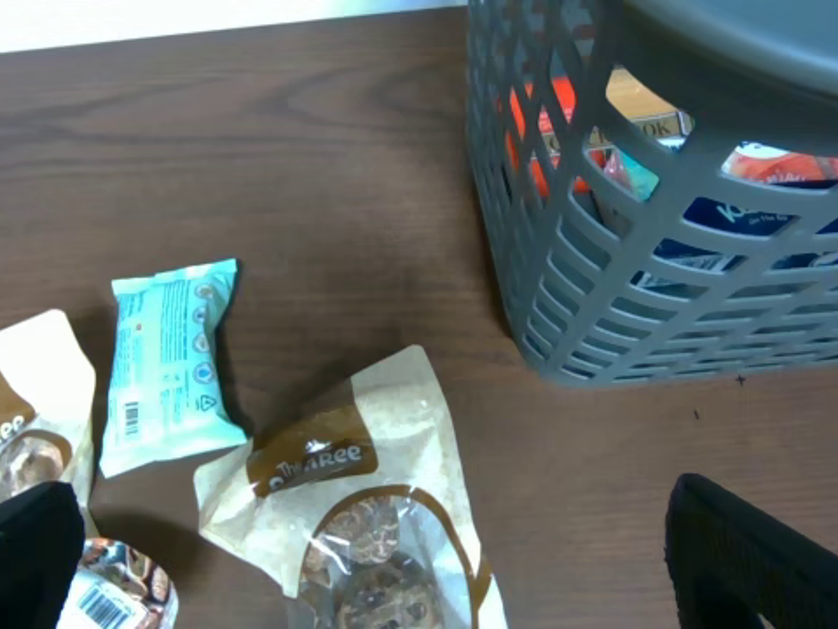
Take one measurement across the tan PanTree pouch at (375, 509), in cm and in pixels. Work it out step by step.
Physical size ≈ 12.4 cm
Endpoints: (230, 550), (464, 485)
Size in the image = sqrt((464 - 230)^2 + (550 - 485)^2) = 243 px
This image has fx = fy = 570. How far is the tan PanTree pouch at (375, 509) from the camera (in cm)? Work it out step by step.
Distance from the camera = focal length * physical size / size in the image = 570 * 12.4 / 243 = 29.1 cm
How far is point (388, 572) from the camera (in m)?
0.28
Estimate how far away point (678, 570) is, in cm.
8.7
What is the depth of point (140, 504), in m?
0.33
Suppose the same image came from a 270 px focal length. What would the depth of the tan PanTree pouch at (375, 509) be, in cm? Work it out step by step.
Distance from the camera = focal length * physical size / size in the image = 270 * 12.4 / 243 = 13.8 cm
